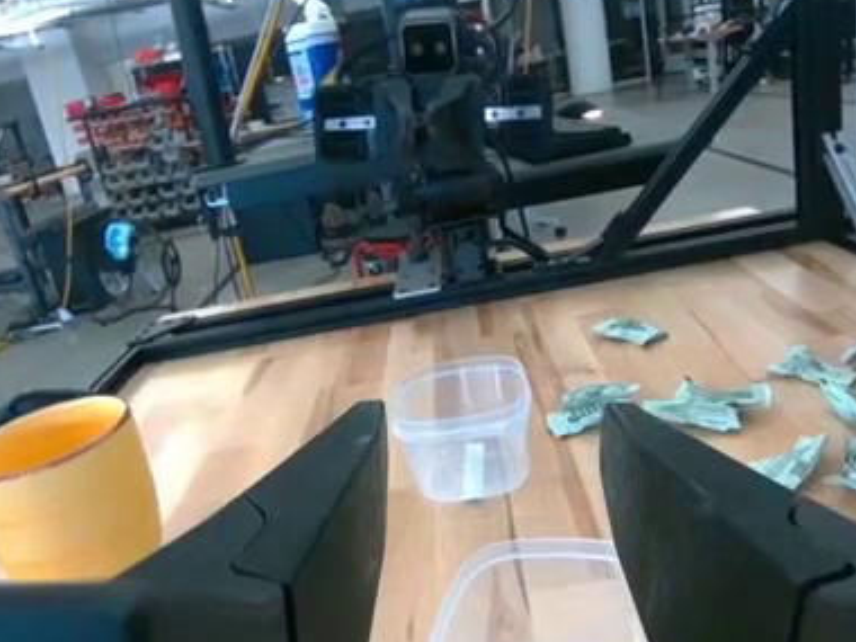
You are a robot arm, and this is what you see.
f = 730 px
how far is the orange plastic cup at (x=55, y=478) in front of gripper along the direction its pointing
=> 206 mm
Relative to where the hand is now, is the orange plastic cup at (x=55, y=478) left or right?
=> left
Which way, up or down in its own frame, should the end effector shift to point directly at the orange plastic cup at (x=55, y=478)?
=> down
